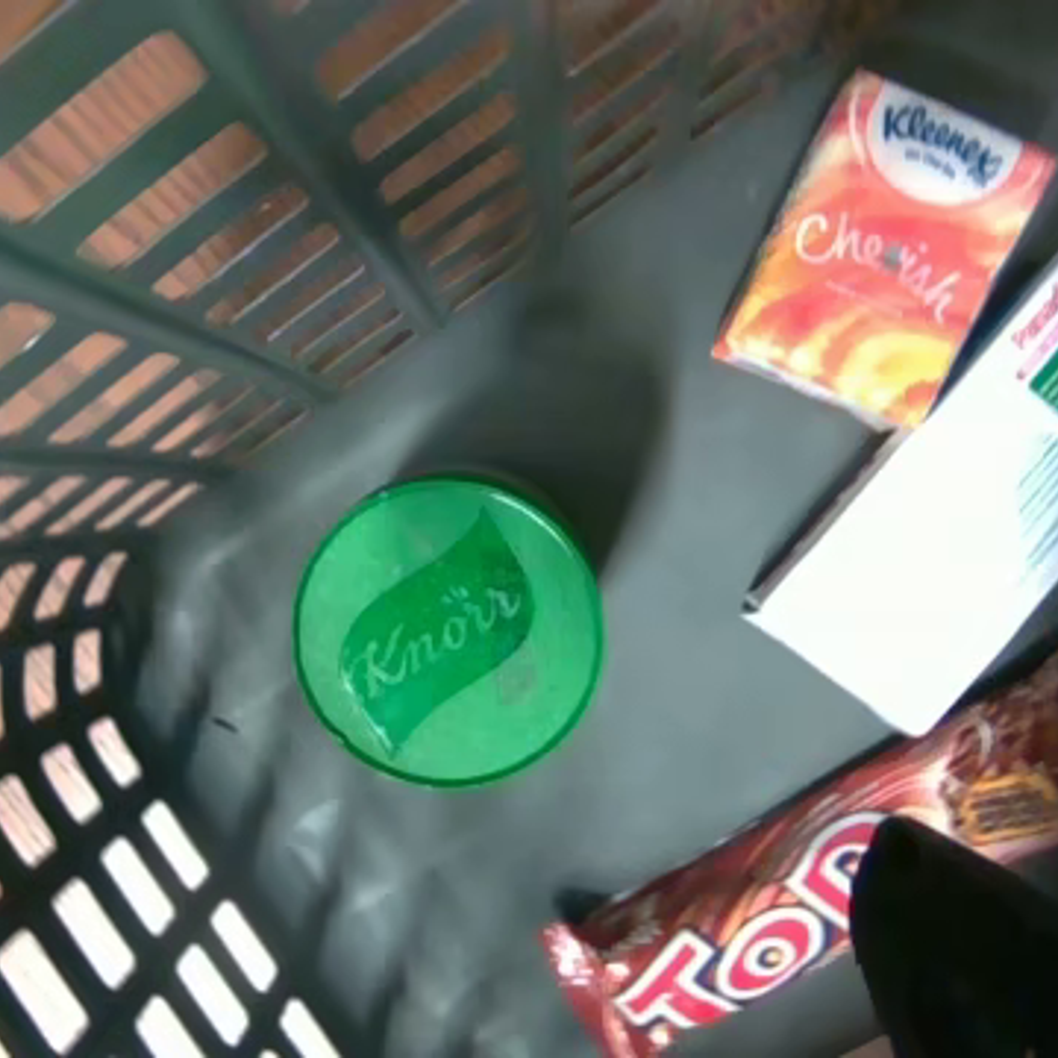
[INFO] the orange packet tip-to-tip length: 7.3 centimeters
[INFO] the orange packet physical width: 5.2 centimeters
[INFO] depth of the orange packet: 22.7 centimeters
